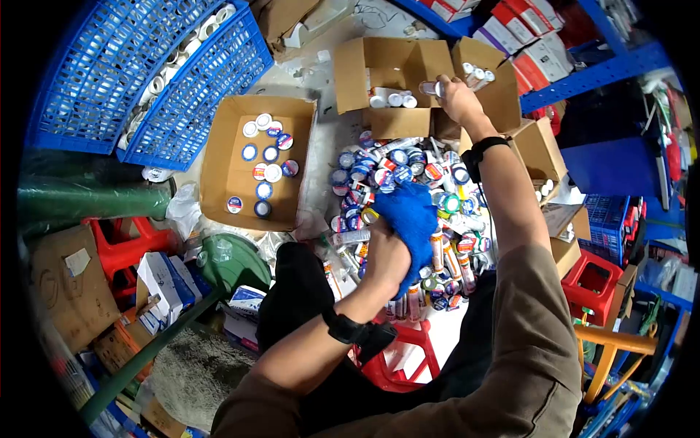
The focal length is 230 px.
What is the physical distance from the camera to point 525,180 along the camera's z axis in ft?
0.881

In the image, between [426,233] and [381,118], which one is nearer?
[426,233]

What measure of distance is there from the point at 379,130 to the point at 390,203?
1.545 feet

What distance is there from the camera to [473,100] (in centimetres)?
37.4

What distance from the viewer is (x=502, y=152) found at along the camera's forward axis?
0.306m

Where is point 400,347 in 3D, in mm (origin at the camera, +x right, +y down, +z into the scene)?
(196, 670, 1000)

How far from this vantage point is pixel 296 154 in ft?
2.772

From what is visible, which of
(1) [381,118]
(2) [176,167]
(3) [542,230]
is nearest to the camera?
(3) [542,230]

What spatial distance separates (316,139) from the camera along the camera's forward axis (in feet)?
2.825

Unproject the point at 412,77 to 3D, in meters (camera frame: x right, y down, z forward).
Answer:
(0.214, -0.592, 0.813)

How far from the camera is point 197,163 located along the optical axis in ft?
2.697

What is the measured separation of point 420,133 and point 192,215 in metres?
0.959

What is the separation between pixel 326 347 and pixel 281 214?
2.202ft

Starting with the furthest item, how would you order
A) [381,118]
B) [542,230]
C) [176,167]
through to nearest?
1. [176,167]
2. [381,118]
3. [542,230]

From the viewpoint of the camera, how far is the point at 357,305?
273 mm

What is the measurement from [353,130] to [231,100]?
51.1cm

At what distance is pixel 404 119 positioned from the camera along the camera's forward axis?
653mm

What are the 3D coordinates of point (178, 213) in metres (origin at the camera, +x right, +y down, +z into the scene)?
(-0.812, -0.012, 0.748)

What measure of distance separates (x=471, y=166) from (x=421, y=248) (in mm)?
223

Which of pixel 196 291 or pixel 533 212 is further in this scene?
pixel 196 291

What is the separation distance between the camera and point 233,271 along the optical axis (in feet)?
2.657

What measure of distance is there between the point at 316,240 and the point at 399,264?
26.03 inches
